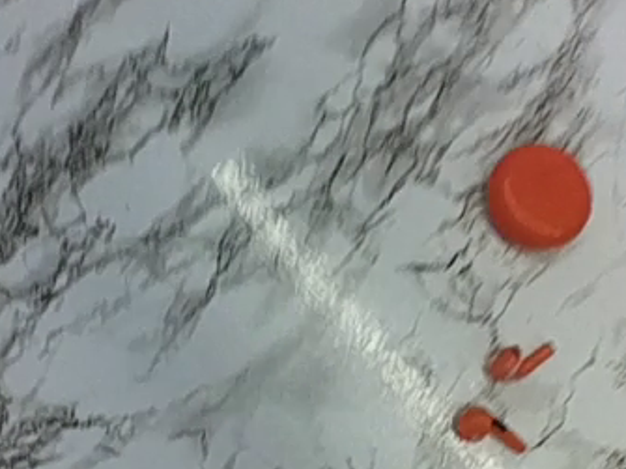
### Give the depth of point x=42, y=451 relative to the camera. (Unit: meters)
0.267 meters.

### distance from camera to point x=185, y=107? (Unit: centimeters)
30.5 centimeters.

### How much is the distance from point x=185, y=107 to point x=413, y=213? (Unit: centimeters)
12.3 centimeters.

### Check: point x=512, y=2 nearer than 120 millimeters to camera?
No.

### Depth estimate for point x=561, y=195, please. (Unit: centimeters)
26.4 centimeters.

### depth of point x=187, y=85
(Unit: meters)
0.308 meters.

